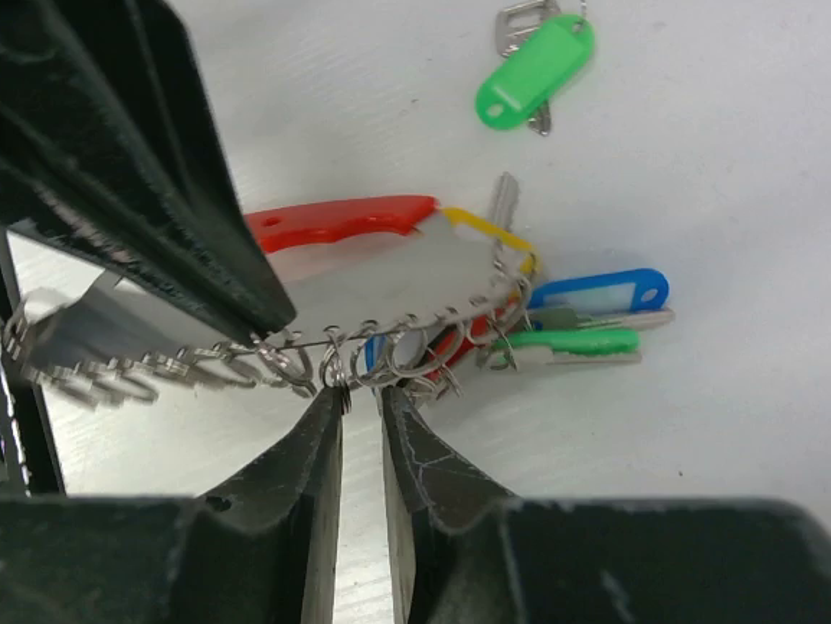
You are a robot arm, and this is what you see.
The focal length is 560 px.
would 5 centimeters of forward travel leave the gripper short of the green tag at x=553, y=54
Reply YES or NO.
YES
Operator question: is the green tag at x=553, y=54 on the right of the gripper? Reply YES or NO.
YES
